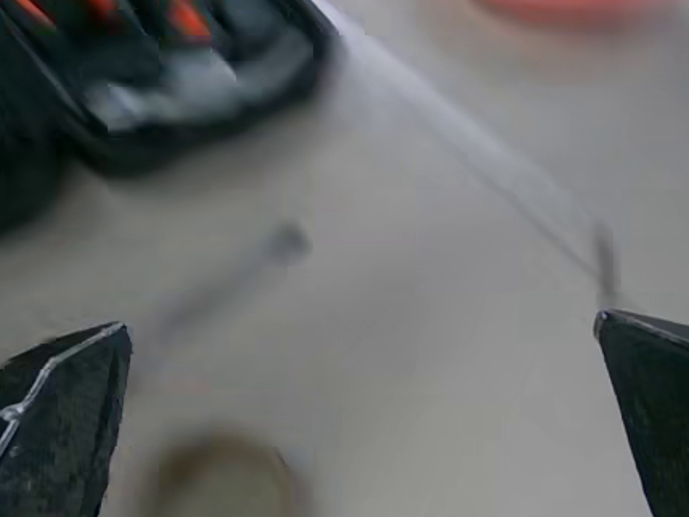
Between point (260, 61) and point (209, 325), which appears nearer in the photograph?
point (209, 325)

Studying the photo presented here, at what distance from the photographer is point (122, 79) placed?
272 mm

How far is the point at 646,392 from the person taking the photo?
89 mm

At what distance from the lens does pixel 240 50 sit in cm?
29.6

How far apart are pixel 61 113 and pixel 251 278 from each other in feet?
0.351

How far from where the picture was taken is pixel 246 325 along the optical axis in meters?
0.239

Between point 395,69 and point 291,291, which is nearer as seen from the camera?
point 291,291

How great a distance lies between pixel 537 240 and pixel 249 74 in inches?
5.81

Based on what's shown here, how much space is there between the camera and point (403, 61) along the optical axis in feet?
1.101

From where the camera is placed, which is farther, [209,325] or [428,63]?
[428,63]

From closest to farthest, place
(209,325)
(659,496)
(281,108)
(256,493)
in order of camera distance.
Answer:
(659,496), (256,493), (209,325), (281,108)

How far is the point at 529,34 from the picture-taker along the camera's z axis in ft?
1.173

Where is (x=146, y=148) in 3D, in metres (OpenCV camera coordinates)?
(-0.083, -0.046, 0.260)

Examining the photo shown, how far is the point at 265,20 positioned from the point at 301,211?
10.5 cm

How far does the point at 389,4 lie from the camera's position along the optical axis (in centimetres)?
36.2

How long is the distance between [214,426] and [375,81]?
19.4 centimetres

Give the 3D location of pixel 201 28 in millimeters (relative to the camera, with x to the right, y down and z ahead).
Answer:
(-68, -109, 297)

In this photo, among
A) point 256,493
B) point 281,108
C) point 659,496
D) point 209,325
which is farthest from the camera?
point 281,108

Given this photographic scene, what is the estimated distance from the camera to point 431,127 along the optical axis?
1.014 feet

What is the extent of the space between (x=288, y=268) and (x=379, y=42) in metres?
0.154

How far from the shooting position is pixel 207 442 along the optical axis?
0.691ft

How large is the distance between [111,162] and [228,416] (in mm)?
118

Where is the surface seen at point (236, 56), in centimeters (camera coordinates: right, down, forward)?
(-5.0, -9.4, 29.3)
